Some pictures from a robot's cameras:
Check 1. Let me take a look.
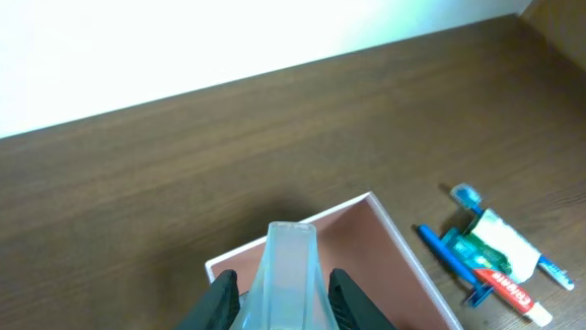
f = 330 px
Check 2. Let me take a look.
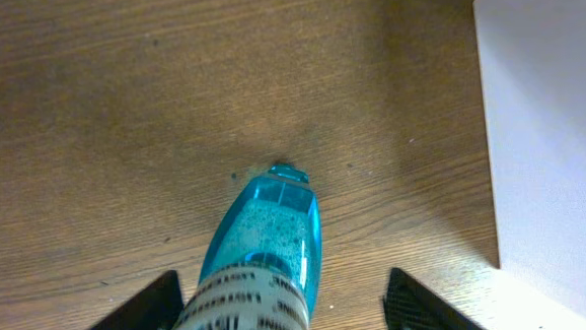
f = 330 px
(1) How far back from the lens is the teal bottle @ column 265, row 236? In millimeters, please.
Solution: Around 94 mm
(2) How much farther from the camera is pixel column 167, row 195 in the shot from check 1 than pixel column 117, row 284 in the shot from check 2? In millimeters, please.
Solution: 190 mm
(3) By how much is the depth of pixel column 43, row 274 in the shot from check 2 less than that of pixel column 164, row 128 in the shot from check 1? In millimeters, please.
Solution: 243 mm
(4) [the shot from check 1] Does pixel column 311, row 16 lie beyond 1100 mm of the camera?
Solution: No
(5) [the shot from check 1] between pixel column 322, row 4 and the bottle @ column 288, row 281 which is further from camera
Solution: Pixel column 322, row 4
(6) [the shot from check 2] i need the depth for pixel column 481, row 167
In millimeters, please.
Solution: Around 231 mm
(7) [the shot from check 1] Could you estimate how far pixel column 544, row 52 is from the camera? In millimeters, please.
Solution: Around 735 mm
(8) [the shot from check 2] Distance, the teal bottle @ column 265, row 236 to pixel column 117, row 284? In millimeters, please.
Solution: Around 201 mm
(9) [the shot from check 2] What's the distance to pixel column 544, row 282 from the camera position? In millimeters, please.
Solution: Around 199 mm
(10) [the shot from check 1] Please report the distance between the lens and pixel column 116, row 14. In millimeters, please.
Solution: Around 377 mm
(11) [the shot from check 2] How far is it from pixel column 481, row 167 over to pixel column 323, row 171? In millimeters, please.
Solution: Around 110 mm
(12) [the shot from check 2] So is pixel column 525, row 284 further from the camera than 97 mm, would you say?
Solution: Yes
